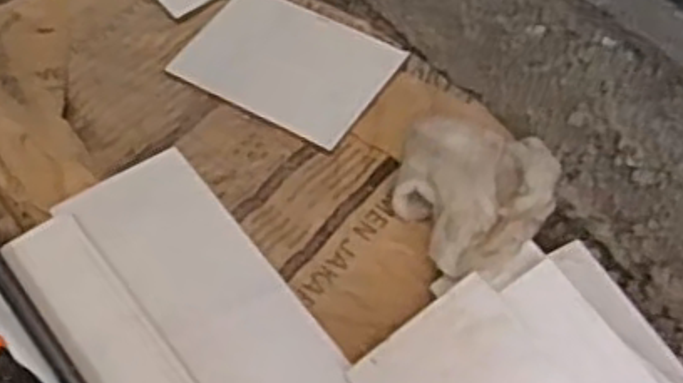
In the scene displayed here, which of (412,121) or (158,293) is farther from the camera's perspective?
(412,121)

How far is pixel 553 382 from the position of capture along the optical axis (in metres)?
0.817

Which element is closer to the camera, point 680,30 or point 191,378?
point 680,30

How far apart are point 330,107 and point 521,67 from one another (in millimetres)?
205

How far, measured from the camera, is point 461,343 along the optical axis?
0.845 metres

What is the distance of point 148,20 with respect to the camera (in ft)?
3.634

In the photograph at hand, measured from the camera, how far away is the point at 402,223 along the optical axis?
37.16 inches

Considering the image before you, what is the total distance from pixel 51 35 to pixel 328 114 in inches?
12.54

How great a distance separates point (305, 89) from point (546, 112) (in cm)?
25.7

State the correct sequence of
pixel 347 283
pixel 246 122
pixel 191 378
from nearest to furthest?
1. pixel 191 378
2. pixel 347 283
3. pixel 246 122

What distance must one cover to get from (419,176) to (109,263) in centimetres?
29.1

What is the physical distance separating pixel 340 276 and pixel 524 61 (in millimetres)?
259

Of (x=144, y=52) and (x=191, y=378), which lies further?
(x=144, y=52)

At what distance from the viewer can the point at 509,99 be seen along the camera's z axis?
0.984 m

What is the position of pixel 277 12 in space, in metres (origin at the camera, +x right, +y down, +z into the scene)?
(-0.073, -0.202, 1.128)

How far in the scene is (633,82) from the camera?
0.835m

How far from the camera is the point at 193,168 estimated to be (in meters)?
0.987

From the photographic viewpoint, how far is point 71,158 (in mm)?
971

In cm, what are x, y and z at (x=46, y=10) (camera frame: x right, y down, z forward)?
(-32.7, -20.1, 109.2)

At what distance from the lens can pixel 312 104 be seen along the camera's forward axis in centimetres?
104.3

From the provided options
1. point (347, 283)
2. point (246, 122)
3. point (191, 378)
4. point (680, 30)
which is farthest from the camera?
point (246, 122)

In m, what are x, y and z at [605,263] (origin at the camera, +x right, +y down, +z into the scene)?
(0.251, 0.069, 0.982)

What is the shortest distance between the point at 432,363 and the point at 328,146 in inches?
10.34
